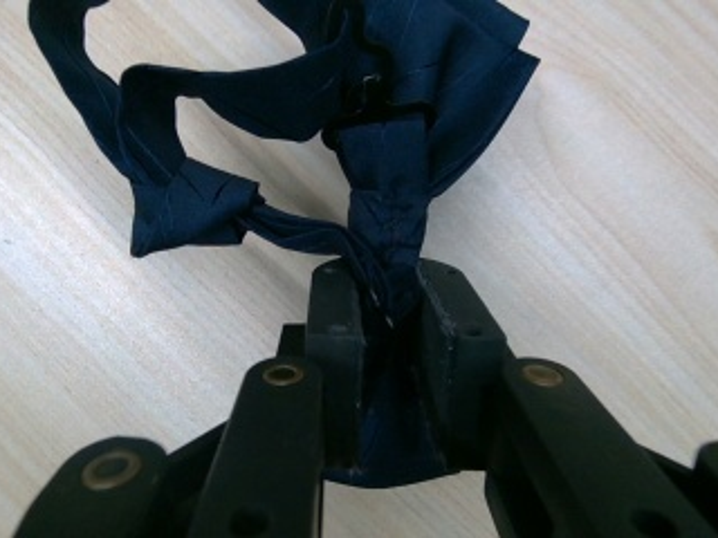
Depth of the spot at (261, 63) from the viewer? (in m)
roughly 0.139 m

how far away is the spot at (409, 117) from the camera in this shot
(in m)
roughly 0.088 m

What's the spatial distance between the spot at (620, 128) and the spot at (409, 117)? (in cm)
roughly 8.9 cm

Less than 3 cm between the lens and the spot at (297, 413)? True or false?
false

